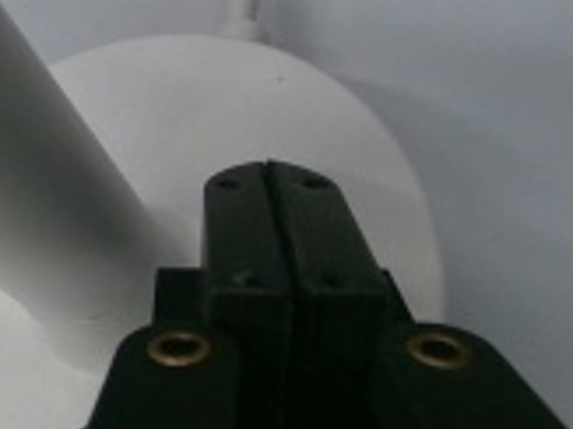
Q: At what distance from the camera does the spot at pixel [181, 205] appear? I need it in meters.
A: Estimated at 0.108 meters.
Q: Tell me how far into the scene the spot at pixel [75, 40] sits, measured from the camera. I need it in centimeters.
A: Looks like 17.7 centimeters.
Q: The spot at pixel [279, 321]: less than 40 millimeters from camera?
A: no
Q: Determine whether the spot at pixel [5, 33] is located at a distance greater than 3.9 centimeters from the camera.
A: yes
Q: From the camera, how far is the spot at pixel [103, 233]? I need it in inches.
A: Estimated at 3.6 inches.
